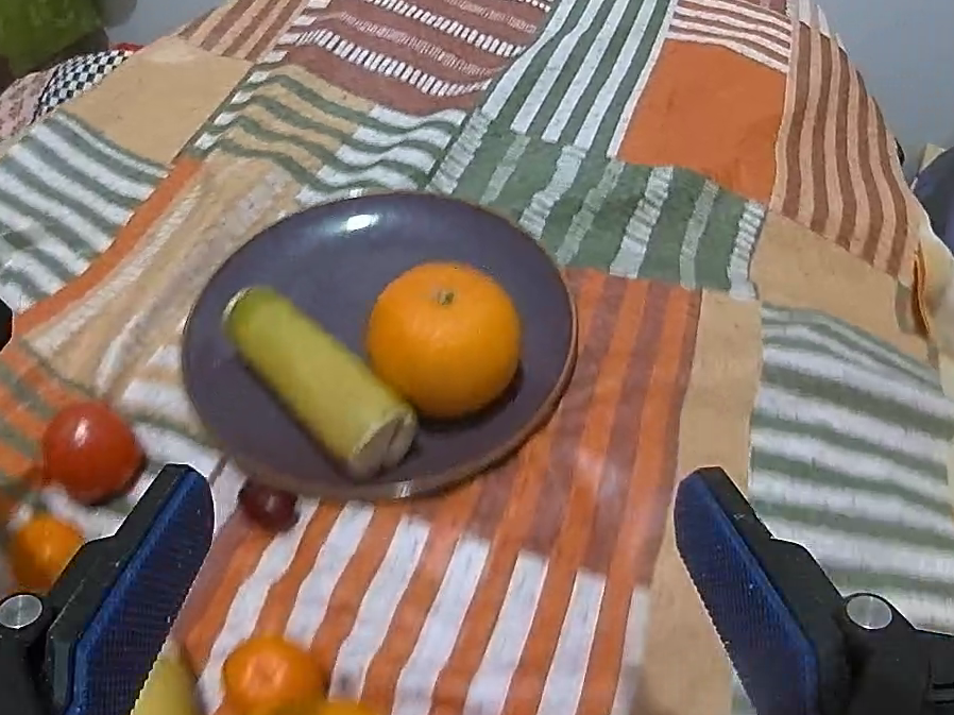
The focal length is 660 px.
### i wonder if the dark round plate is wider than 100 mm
yes

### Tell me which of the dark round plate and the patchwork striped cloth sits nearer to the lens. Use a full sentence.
Of the dark round plate and the patchwork striped cloth, the one in front from the camera's view is the dark round plate.

